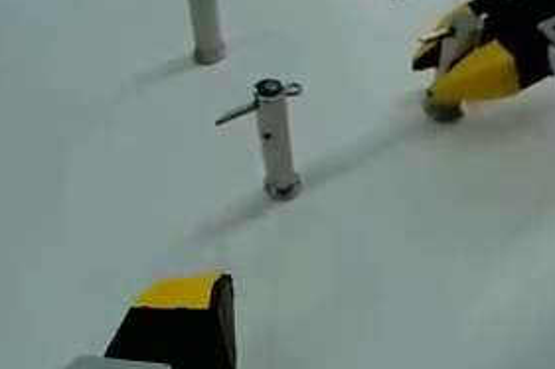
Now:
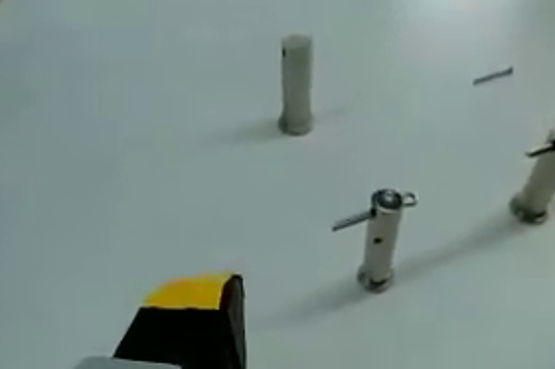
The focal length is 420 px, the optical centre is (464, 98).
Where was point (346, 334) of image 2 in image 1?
[256, 246]
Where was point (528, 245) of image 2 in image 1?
[445, 144]
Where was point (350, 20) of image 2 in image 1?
out of view
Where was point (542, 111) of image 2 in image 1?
hidden
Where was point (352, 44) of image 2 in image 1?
out of view
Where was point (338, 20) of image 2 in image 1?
out of view
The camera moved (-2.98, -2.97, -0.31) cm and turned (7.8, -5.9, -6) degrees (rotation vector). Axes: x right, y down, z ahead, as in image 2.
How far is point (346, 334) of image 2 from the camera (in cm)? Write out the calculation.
Same point in image 1: (256, 246)
Lens distortion: too large to triangulate
Depth by eye: about 16.5 cm
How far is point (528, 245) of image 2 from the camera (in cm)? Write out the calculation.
Same point in image 1: (445, 144)
Lens distortion: too large to triangulate
Depth by eye: about 23.8 cm
